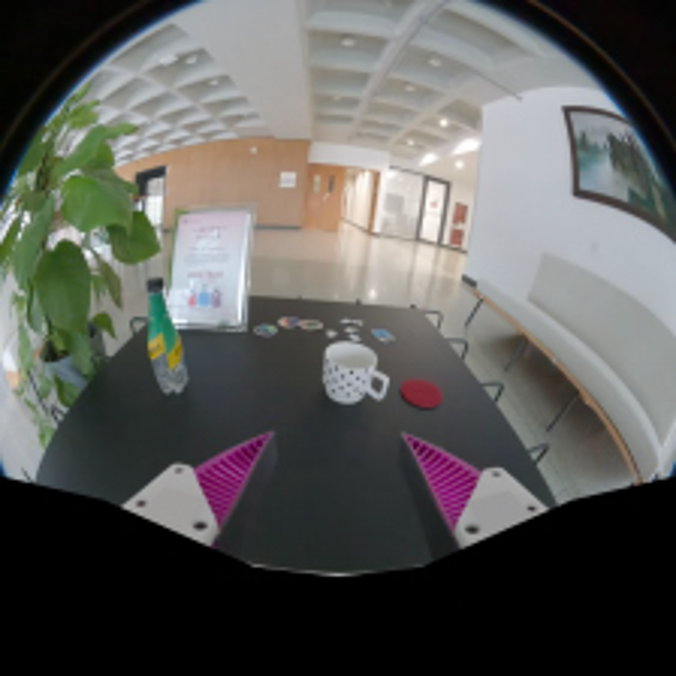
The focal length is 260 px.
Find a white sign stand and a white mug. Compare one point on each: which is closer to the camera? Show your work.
White sign stand: at (209, 267), depth ≈ 61.1 cm
White mug: at (354, 372), depth ≈ 42.3 cm
Compare the depths: 42.3 < 61.1
Answer: white mug
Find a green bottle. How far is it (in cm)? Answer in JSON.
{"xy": [167, 342], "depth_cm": 36.2}
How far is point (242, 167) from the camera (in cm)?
597.5
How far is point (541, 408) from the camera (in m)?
1.046
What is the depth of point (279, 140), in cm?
572.0
